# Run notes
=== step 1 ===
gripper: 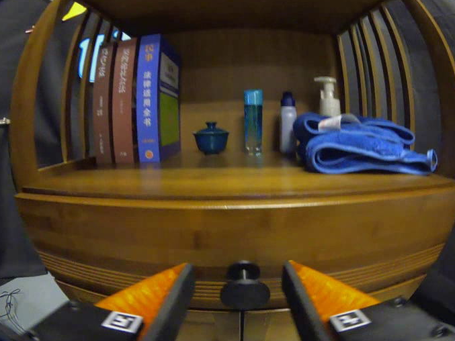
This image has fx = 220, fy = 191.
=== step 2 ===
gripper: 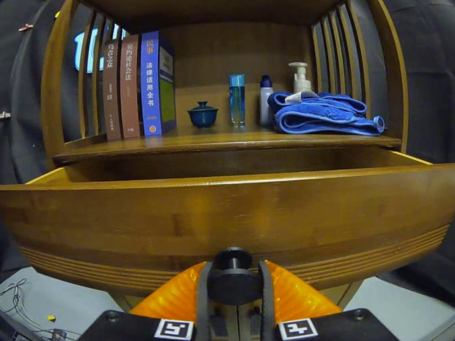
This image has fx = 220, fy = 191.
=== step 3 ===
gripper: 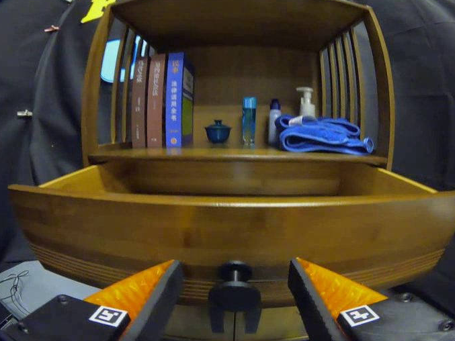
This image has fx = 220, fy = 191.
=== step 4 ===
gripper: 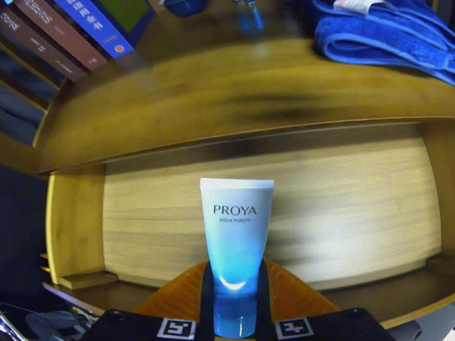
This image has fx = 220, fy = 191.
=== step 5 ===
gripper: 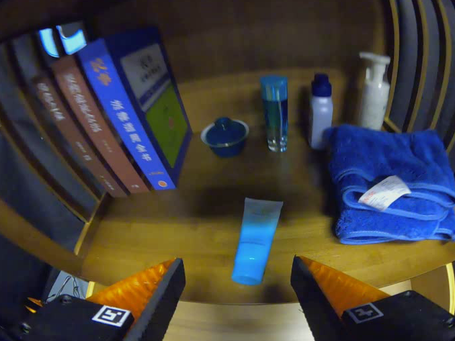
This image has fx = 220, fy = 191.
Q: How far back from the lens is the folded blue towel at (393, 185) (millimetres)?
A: 164 millimetres
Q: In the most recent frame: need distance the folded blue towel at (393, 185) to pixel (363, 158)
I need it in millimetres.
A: 48 millimetres
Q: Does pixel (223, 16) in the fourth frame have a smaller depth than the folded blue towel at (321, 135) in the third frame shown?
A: Yes
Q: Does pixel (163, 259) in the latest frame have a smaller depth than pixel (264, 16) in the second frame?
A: Yes
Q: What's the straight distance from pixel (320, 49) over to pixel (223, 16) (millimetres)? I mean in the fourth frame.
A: 160 millimetres
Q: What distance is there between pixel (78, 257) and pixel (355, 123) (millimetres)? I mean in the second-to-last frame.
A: 314 millimetres
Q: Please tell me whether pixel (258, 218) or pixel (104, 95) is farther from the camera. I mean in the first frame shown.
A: Pixel (104, 95)
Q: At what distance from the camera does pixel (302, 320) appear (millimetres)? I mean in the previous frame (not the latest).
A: 59 millimetres
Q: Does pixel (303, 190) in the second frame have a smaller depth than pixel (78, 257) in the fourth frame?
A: Yes
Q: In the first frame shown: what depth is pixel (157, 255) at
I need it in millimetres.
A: 164 millimetres
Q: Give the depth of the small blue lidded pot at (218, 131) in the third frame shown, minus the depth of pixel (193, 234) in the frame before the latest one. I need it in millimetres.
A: 352 millimetres
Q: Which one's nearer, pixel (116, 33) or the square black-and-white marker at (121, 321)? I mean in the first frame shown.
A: The square black-and-white marker at (121, 321)
